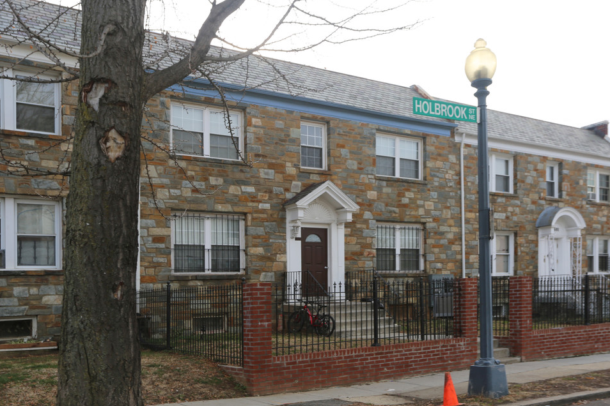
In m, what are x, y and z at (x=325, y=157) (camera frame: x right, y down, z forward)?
(0.58, -1.29, 17.28)

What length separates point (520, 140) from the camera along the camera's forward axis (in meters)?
21.5

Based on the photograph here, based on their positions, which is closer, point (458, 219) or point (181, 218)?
point (181, 218)

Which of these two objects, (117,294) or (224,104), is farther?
(224,104)

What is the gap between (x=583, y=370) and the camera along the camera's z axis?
39.2 feet

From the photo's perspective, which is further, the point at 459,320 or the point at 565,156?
the point at 565,156

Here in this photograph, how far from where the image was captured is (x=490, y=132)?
2109 centimetres

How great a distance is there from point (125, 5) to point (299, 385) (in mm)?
6602

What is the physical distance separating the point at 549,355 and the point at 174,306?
8561 mm

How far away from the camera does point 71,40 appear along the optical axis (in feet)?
46.3

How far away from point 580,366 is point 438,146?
8.88 meters

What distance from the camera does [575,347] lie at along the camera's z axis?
14.2 m

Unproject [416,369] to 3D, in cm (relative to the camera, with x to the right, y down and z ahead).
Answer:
(216, 323, 1167)

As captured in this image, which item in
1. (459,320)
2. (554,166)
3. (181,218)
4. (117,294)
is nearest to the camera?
(117,294)

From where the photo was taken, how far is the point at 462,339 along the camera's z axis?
40.6 feet

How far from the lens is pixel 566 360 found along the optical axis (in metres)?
13.5

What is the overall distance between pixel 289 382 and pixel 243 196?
6.56 m

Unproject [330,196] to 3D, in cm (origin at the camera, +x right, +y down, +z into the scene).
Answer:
(71, -17, 1647)

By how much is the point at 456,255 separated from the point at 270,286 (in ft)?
36.6

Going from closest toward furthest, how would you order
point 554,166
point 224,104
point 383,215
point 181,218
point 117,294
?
point 117,294
point 224,104
point 181,218
point 383,215
point 554,166

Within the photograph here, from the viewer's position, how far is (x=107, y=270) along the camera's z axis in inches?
229

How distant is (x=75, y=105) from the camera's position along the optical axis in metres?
13.6

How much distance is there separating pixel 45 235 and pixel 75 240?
833 centimetres
